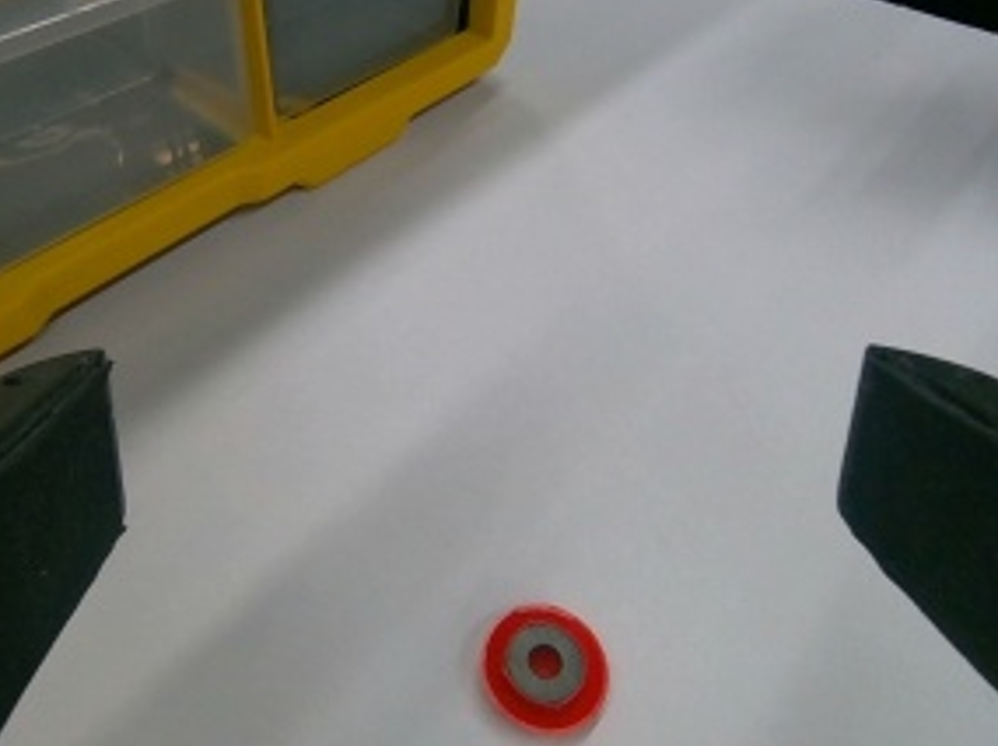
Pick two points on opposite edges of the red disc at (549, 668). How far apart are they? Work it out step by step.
Physical size ≈ 2.8 cm
Edges: (484, 668), (607, 668)
Apparent size = 607 - 484 = 123 px
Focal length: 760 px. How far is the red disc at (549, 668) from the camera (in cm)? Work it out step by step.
Depth = focal length · physical size / apparent size = 760 · 2.8 / 123 = 17.3 cm
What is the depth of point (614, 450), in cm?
22.3
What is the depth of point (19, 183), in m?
0.223
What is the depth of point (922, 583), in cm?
8.0
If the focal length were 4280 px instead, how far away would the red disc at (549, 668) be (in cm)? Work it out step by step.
Depth = focal length · physical size / apparent size = 4280 · 2.8 / 123 = 97.4 cm
